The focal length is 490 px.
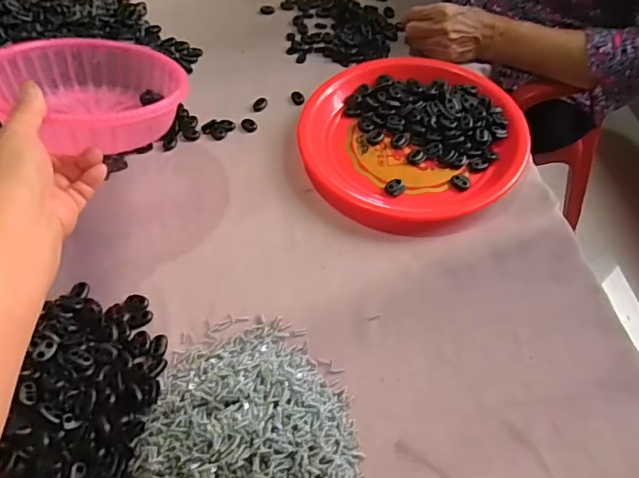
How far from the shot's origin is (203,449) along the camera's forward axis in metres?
0.371

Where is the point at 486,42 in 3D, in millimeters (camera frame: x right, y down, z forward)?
(226, -265, 644)

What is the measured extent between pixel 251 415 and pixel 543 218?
35.0 centimetres

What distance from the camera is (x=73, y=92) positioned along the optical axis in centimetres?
52.5

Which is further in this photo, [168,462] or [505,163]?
[505,163]

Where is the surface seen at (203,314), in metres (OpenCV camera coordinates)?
(-0.107, 0.070, 0.468)

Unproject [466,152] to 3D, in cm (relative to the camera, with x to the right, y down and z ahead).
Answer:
(16.9, -9.9, 55.0)

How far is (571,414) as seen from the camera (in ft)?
1.286

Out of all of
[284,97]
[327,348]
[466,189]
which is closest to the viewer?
[327,348]

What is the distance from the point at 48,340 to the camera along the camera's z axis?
0.426 meters

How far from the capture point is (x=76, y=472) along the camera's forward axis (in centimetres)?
37.5

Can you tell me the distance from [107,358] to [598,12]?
766 millimetres

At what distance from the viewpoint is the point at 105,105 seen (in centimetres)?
51.7

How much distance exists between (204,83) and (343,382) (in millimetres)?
442

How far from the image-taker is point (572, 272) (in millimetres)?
464

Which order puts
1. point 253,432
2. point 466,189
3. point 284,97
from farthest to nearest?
point 284,97, point 466,189, point 253,432

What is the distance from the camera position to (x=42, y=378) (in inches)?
16.09

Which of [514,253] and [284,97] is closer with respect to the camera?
[514,253]

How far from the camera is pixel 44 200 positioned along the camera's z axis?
338 millimetres

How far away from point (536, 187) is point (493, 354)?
21.2 centimetres

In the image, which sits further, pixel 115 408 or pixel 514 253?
pixel 514 253

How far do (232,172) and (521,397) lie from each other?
0.380m

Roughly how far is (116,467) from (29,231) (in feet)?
0.621
